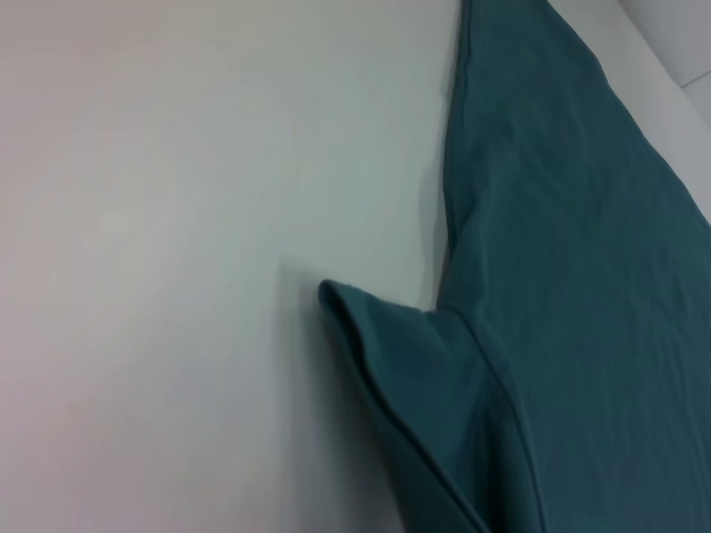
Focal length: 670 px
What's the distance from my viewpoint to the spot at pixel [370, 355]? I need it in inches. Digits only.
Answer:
9.4
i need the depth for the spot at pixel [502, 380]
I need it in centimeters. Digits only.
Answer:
28.7
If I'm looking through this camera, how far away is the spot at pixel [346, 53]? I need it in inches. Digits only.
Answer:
12.4
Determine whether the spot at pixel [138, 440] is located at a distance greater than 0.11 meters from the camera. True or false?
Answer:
true
